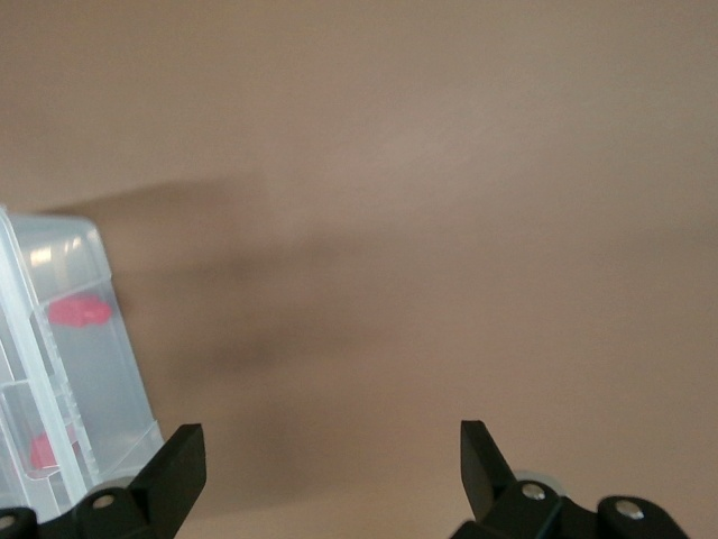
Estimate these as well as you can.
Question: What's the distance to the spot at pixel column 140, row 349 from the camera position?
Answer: around 533 millimeters

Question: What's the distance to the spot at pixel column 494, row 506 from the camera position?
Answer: around 106 millimeters

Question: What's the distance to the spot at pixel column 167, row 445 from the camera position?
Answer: around 132 millimeters

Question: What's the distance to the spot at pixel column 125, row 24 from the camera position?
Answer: around 468 millimeters

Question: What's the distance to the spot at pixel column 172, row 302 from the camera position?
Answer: around 521 millimeters

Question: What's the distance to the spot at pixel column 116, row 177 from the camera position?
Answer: around 496 millimeters

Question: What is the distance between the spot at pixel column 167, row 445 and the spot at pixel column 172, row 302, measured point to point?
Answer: around 425 millimeters

